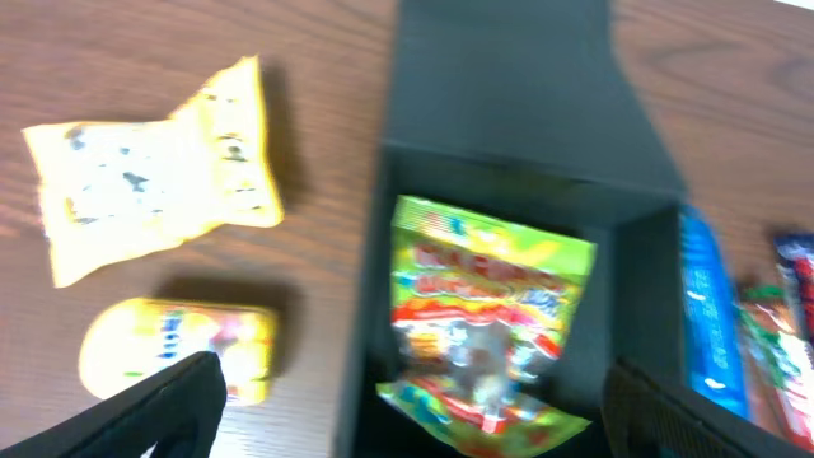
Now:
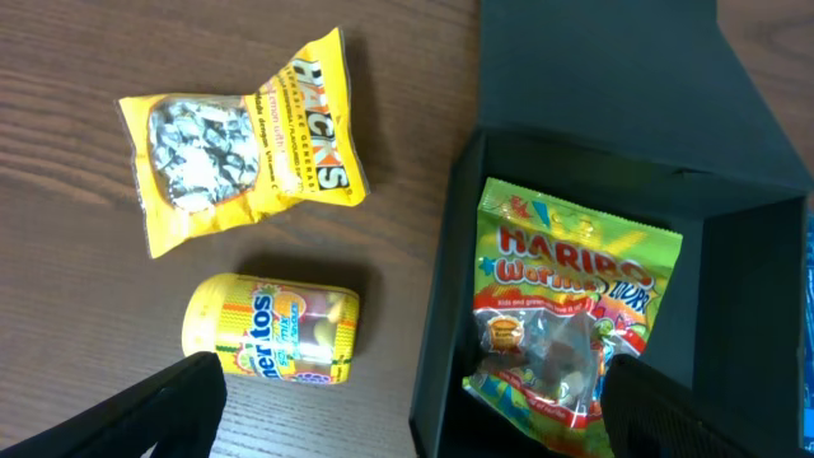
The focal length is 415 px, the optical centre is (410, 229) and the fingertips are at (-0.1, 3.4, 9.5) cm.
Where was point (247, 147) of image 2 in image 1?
[162, 173]
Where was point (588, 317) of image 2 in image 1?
[502, 324]
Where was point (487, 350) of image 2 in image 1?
[409, 361]
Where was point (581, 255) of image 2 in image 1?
[494, 265]
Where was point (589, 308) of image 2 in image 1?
[503, 316]
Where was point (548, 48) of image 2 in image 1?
[455, 72]
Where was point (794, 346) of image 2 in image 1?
[679, 339]
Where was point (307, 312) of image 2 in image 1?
[221, 332]
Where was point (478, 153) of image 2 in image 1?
[386, 171]
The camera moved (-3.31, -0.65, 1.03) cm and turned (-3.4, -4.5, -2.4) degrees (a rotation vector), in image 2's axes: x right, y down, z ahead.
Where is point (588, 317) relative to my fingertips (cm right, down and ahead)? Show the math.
In image 1: (502, 324)
Lens distortion: small
Corrected for the turn = (502, 324) rotated by (3.4, 4.5, 2.4) degrees = (532, 305)
Parallax in x = 532 − 588 = -56 px
Pixels from centre = 532 − 410 = 122 px
Depth = (focal length × move right − pixels from centre × move ahead) / parallax = (415 × (-3.31) − 122 × 1.03) / (-56) = (-1373.65 − 125.66) / (-56) = -1499.31 / (-56) = 26.8 cm
Right of the camera = (x − centre x) × depth / focal length = (588 − 410) × 26.8 / 415 = 11.5 cm
Down from the camera = (y − centre y) × depth / focal length = (317 − 229) × 26.8 / 415 = 5.7 cm
Offset = (right, down, depth) − fingertips = (11.5, 5.7, 26.8) − (-0.1, 3.4, 9.5) = (11.6, 2.3, 17.3) cm
If I closed now, would that point be between the fingertips? no
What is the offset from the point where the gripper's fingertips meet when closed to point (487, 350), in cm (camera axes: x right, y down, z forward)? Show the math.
In image 1: (409, 361)
Lens distortion: small
Corrected for the turn = (409, 361) rotated by (3.4, 4.5, 2.4) degrees = (436, 335)
Parallax in x = 436 − 487 = -51 px
Pixels from centre = 436 − 410 = 26 px
Depth = (focal length × move right − pixels from centre × move ahead) / parallax = (415 × (-3.31) − 26 × 1.03) / (-51) = (-1373.65 − 26.78) / (-51) = -1400.43 / (-51) = 27.5 cm
Right of the camera = (x − centre x) × depth / focal length = (487 − 410) × 27.5 / 415 = 5.1 cm
Down from the camera = (y − centre y) × depth / focal length = (350 − 229) × 27.5 / 415 = 8.0 cm
Offset = (right, down, depth) − fingertips = (5.1, 8.0, 27.5) − (-0.1, 3.4, 9.5) = (5.2, 4.6, 18.0) cm
If I closed now, would that point be between the fingertips? no
